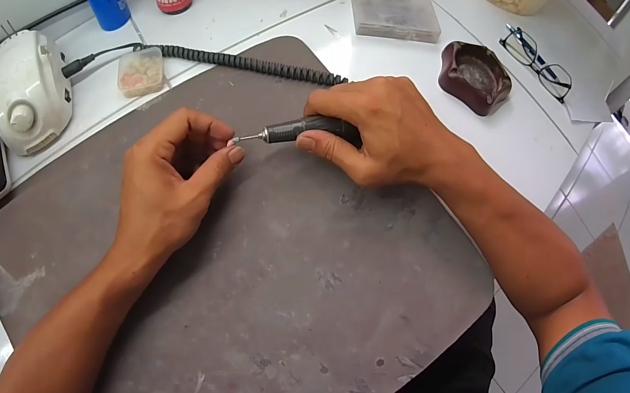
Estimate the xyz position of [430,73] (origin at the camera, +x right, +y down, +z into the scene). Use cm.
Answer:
(14.8, -15.2, 39.9)

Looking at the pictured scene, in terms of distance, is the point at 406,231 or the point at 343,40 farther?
the point at 343,40

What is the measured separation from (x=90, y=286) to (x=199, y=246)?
0.11 meters

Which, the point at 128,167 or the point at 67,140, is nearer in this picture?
the point at 128,167

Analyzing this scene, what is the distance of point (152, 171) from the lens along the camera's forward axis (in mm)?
245

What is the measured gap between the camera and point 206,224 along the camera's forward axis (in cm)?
31.6

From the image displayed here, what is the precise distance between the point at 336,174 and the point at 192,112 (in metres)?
0.15

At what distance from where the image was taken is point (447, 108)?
1.270 ft

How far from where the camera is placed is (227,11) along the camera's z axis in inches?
15.72

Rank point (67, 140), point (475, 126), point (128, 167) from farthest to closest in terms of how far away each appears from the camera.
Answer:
point (475, 126), point (67, 140), point (128, 167)

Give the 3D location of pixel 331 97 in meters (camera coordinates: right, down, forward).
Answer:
(0.015, -0.086, 0.288)

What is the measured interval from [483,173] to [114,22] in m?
0.48

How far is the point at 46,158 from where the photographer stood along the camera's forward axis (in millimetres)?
312

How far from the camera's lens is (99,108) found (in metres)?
0.34

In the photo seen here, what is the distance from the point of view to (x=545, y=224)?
28.4 cm

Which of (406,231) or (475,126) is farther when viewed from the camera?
(475,126)

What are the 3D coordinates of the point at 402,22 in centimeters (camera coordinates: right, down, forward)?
(11.8, -22.4, 39.8)

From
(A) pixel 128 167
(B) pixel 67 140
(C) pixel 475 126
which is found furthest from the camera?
(C) pixel 475 126

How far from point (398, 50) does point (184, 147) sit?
28.9cm

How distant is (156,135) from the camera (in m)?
0.25

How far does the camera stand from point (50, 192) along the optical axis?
306 mm

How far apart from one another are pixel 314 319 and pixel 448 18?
449 millimetres

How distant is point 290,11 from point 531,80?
0.37 meters
